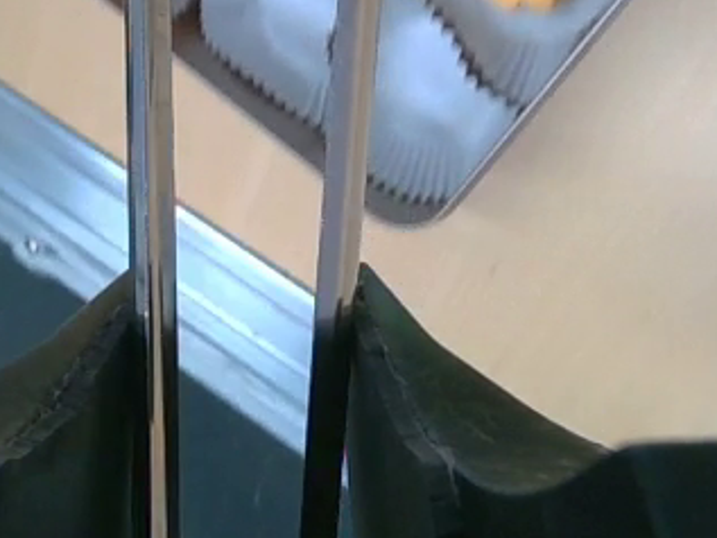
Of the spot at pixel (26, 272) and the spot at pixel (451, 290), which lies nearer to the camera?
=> the spot at pixel (451, 290)
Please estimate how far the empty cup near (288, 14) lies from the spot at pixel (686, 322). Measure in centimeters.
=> 19.2 cm
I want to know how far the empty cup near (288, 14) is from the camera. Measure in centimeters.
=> 33.9 cm
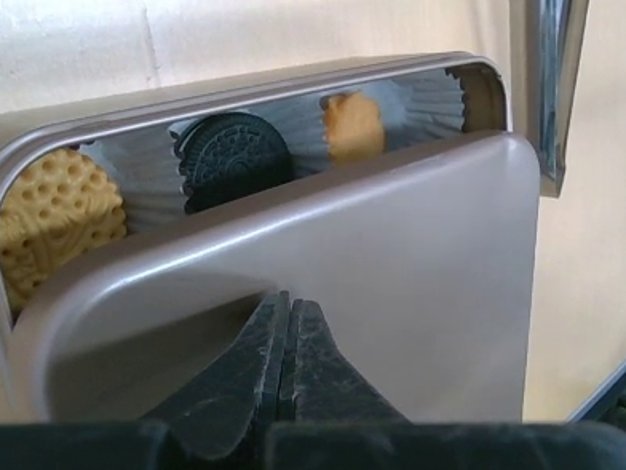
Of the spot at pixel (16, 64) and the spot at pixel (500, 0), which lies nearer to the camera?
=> the spot at pixel (16, 64)
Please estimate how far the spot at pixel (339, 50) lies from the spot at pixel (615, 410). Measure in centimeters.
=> 39.5 cm
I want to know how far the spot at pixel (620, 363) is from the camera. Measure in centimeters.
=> 50.4 cm
